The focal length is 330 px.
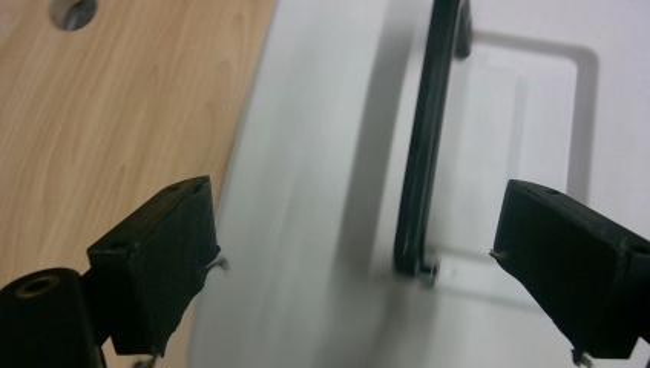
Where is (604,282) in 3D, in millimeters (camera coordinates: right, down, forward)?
(56, 20, 66)

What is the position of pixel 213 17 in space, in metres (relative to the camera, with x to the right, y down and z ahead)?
(-0.107, -0.160, 0.318)

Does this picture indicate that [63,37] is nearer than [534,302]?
No

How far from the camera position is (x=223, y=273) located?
27.3 cm

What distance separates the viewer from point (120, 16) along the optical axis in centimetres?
32.5

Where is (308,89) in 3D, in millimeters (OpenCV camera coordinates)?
(-15, -85, 299)

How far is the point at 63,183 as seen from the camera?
29.5 cm

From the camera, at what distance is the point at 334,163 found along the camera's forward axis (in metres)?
0.28

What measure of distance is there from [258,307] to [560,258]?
23.3 cm

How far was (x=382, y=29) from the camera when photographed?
0.31 m

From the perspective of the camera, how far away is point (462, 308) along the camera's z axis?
0.846 ft

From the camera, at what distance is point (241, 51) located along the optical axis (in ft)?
1.02

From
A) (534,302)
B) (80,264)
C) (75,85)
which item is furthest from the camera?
(75,85)

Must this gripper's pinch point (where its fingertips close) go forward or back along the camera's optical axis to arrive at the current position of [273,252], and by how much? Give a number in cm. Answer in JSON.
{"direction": "forward", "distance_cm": 16.0}

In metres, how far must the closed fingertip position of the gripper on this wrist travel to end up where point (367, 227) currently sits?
0.16

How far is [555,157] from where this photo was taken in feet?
0.91

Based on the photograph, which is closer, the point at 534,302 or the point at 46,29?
the point at 534,302

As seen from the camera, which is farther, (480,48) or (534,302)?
(480,48)

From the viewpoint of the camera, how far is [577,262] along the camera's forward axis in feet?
0.24

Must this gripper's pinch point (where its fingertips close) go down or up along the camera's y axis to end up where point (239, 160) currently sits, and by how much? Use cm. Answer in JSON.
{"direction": "up", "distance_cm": 2.8}

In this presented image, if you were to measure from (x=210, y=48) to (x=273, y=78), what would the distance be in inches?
2.74

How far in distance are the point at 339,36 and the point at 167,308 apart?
0.29 m

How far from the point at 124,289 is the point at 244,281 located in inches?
8.52

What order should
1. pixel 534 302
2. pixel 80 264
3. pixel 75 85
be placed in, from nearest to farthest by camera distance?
pixel 534 302, pixel 80 264, pixel 75 85

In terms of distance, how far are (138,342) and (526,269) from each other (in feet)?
0.31

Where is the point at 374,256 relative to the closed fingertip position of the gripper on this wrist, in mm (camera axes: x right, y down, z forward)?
(30, 51, 155)

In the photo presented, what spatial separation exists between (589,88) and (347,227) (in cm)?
24.3
